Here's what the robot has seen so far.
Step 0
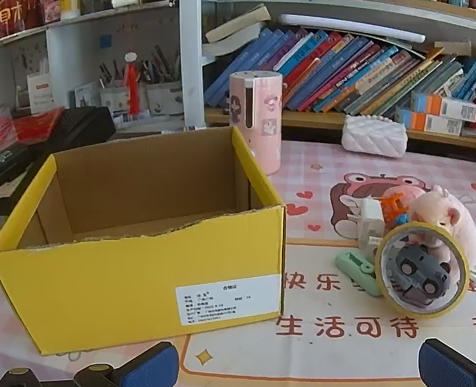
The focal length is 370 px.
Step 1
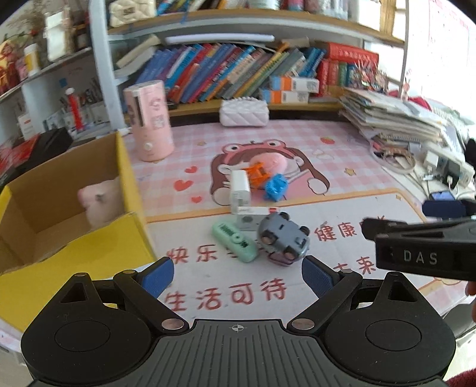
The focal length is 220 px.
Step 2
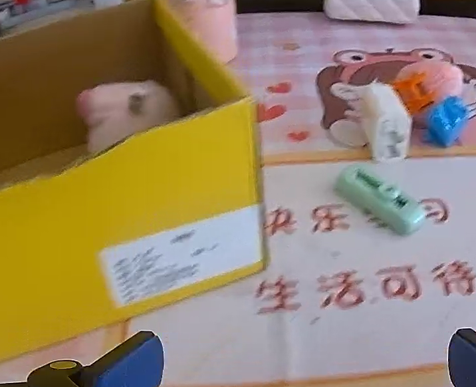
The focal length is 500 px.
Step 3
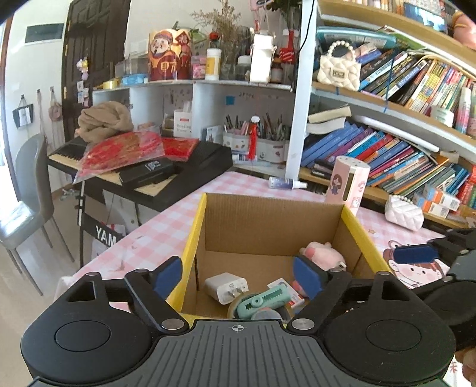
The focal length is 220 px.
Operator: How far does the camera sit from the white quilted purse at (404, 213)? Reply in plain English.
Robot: About 49.4 centimeters.
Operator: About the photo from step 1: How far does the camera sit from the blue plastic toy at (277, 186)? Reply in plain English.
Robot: Close to 31.6 centimeters.
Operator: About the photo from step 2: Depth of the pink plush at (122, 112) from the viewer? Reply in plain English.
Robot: It's roughly 32.4 centimeters from the lens.
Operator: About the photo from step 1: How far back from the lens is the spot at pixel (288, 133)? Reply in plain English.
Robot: That's 53.3 centimeters.
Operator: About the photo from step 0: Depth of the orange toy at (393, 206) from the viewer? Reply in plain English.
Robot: Around 42.4 centimeters.
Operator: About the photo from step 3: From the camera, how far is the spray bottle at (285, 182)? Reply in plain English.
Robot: Around 64.7 centimeters.
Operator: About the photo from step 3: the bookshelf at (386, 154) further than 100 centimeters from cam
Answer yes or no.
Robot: No.
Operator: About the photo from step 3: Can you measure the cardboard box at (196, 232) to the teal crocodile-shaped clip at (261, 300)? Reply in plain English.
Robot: Around 11.4 centimeters.
